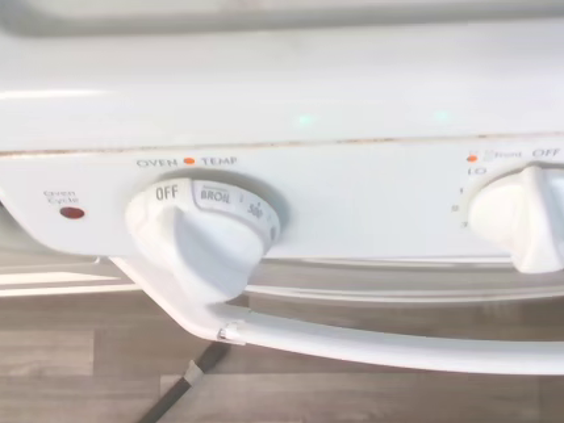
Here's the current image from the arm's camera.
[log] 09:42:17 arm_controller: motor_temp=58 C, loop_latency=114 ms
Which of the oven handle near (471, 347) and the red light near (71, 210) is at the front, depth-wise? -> Comparing how far the oven handle near (471, 347) and the red light near (71, 210) are from the camera, the nearer is the red light.
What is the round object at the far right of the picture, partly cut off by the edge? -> A stove burner knob
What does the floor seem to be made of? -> Wood or wood-look planks
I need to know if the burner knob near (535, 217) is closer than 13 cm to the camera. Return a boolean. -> false
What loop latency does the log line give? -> The log line gives a loop latency of 114 ms.
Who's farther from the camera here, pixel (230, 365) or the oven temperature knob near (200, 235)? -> Ranking pixel (230, 365) and the oven temperature knob near (200, 235) by depth, the farther comes out as pixel (230, 365).
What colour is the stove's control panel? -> White
